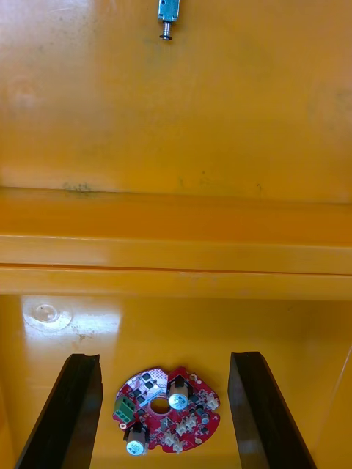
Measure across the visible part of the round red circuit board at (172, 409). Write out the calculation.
Physical size ≈ 9.0 cm
Edge pixels: (113, 413), (218, 407)
Size in pixels = √((218 − 113)² + (413 − 407)²) = 105 px
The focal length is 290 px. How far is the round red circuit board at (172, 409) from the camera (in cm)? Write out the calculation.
Depth = focal length × physical size ÷ size in pixels = 290 × 9.0 ÷ 105 = 24.9 cm
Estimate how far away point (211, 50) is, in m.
0.161
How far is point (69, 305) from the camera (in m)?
0.217
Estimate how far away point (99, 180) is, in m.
0.185
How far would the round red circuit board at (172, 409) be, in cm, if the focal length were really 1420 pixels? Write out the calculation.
Depth = focal length × physical size ÷ size in pixels = 1420 × 9.0 ÷ 105 = 121.7 cm
